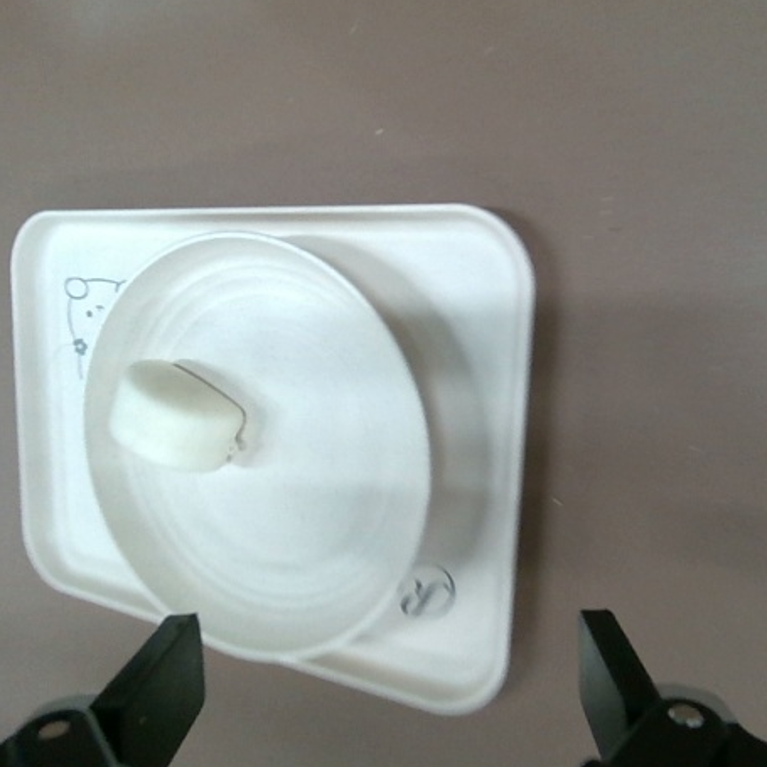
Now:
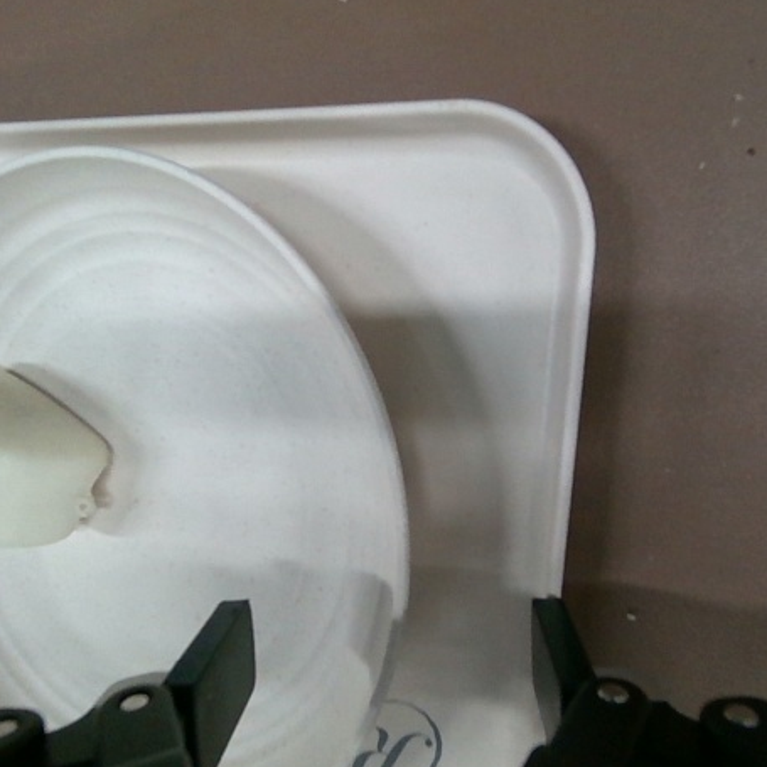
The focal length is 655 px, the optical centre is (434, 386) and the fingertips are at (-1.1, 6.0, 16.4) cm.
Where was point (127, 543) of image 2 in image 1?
[256, 472]
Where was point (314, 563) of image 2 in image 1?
[374, 479]
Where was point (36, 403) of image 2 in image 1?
[198, 385]
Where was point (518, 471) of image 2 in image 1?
[495, 415]
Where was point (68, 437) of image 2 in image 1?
[220, 405]
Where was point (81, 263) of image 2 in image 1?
[223, 296]
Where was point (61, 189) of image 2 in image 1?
[213, 255]
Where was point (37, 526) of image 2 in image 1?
[208, 460]
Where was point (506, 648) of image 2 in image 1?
[490, 533]
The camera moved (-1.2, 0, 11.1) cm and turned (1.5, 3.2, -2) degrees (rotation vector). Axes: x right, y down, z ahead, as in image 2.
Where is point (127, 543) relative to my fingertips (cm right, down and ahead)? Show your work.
In image 1: (256, 472)
Lens distortion: small
Without the rotation = (256, 472) rotated by (-1.5, -3.2, 2) degrees = (212, 484)
Disparity in x = 212 - 127 = 85 px
Pixels from centre = 212 - 434 = -222 px
Depth = (focal length * move right - pixels from centre * move ahead) / disparity = (655 * (-1.2) - (-222) * 11.1) / 85 = (-786 - (-2464.2)) / 85 = 1678.2 / 85 = 19.7 cm
Right of the camera = (x - centre x) * depth / focal length = (127 - 434) * 19.7 / 655 = -9.2 cm
Down from the camera = (y - centre y) * depth / focal length = (543 - 386) * 19.7 / 655 = 4.7 cm
From the fingertips = (right, down, depth) - fingertips = (-9.2, 4.7, 19.7) - (-1.1, 6.0, 16.4) = (-8.1, -1.3, 3.3) cm
Would the fingertips close on that exact spot? no
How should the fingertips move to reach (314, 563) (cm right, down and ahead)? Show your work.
In image 1: (374, 479)
Lens distortion: small
Without the rotation = (374, 479) rotated by (-1.5, -3.2, 2) degrees = (333, 494)
Disparity in y = 494 - 563 = -69 px
Pixels from centre = 494 - 386 = 108 px
Depth = (focal length * move down - pixels from centre * move ahead) / disparity = (655 * 0 - 108 * 11.1) / (-69) = (0 - 1198.8) / (-69) = -1198.8 / (-69) = 17.4 cm
Right of the camera = (x - centre x) * depth / focal length = (314 - 434) * 17.4 / 655 = -3.2 cm
Down from the camera = (y - centre y) * depth / focal length = (563 - 386) * 17.4 / 655 = 4.7 cm
From the fingertips = (right, down, depth) - fingertips = (-3.2, 4.7, 17.4) - (-1.1, 6.0, 16.4) = (-2.1, -1.3, 1.0) cm
Would the fingertips close on that exact spot? maybe
